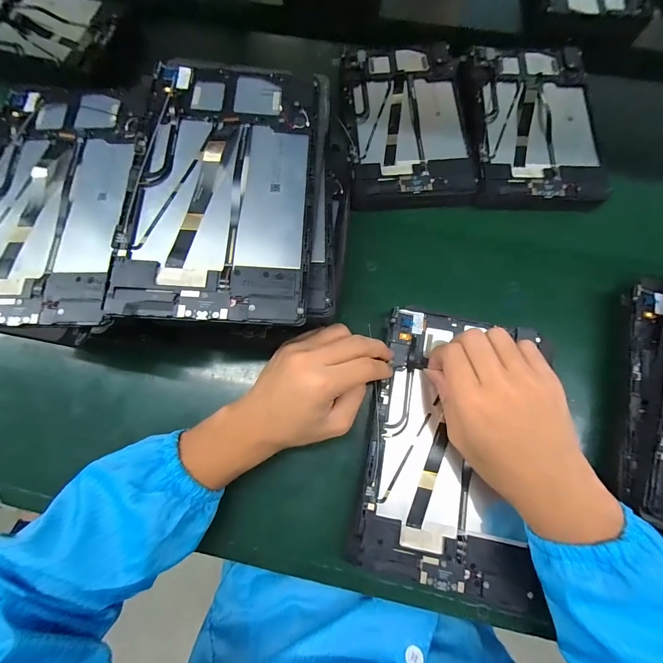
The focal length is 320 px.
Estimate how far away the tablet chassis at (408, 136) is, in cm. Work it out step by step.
Endpoints: (408, 49), (408, 207)
Actual size ≈ 20.2 cm
Size in the image = 207 - 49 = 158 px
Distance from the camera = focal length × actual size / size in the image = 320 × 20.2 / 158 = 40.9 cm
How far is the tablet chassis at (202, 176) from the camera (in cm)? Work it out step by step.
Endpoints: (232, 66), (203, 320)
Actual size ≈ 21.2 cm
Size in the image = √((232 - 203)² + (320 - 66)²) = 256 px
Distance from the camera = focal length × actual size / size in the image = 320 × 21.2 / 256 = 26.5 cm
